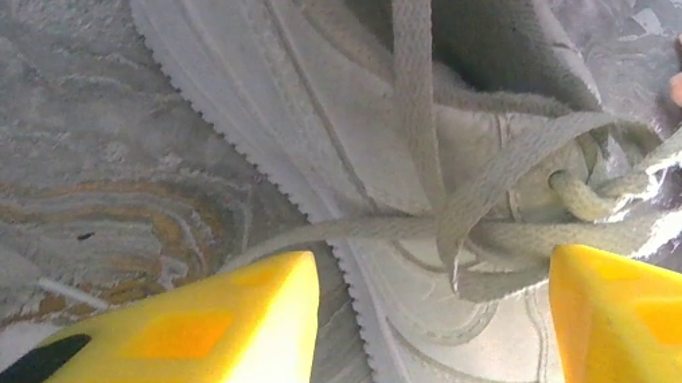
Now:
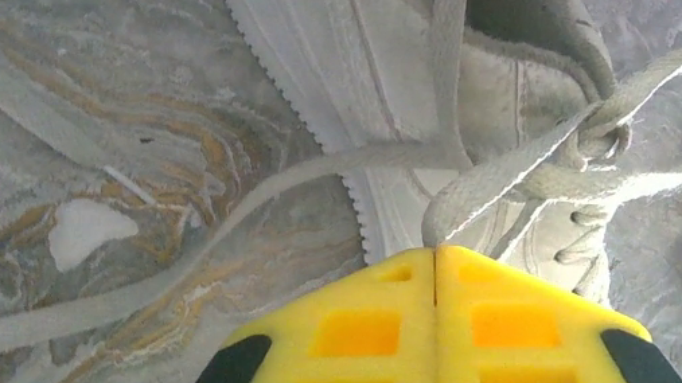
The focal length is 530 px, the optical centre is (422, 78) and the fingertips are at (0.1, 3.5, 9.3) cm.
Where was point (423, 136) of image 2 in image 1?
[401, 203]
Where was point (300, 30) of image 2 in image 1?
[242, 89]
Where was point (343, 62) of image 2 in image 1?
[297, 127]
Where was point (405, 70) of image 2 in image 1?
[370, 138]
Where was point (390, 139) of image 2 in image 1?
[364, 206]
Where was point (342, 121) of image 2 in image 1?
[307, 180]
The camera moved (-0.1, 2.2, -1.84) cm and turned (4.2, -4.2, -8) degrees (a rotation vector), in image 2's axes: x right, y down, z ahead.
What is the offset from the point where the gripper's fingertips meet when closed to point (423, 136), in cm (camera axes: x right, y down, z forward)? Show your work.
Match in image 1: (401, 203)
Lens distortion: small
Corrected for the turn = (401, 203) rotated by (-4.2, 4.2, 8) degrees = (419, 243)
Shift in y = 243 - 136 = 107 px
Pixels from centre = 243 - 78 = 165 px
Depth = (focal length · move down - pixels from centre · move ahead) / shift = (530 · 2.2 - 165 · (-1.84)) / 107 = (1166 - (-303.6)) / 107 = 1469.6 / 107 = 13.7 cm
Right of the camera = (x - centre x) · depth / focal length = (423 - 422) · 13.7 / 530 = 0.0 cm
Down from the camera = (y - centre y) · depth / focal length = (136 - 78) · 13.7 / 530 = 1.5 cm
Offset = (right, down, depth) - fingertips = (0.0, 1.5, 13.7) - (0.1, 3.5, 9.3) = (-0.1, -2.0, 4.4) cm
Is that point where the fingertips would close? no
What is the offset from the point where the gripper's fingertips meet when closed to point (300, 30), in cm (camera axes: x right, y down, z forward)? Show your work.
Match in image 1: (242, 89)
Lens distortion: small
Corrected for the turn = (242, 89) rotated by (-4.2, 4.2, 8) degrees = (281, 105)
Shift in y = 105 - 30 = 75 px
Pixels from centre = 105 - 78 = 27 px
Depth = (focal length · move down - pixels from centre · move ahead) / shift = (530 · 2.2 - 27 · (-1.84)) / 75 = (1166 - (-49.68)) / 75 = 1215.68 / 75 = 16.2 cm
Right of the camera = (x - centre x) · depth / focal length = (300 - 422) · 16.2 / 530 = -3.7 cm
Down from the camera = (y - centre y) · depth / focal length = (30 - 78) · 16.2 / 530 = -1.5 cm
Offset = (right, down, depth) - fingertips = (-3.7, -1.5, 16.2) - (0.1, 3.5, 9.3) = (-3.8, -5.0, 6.9) cm
Is that point where the fingertips would close? no
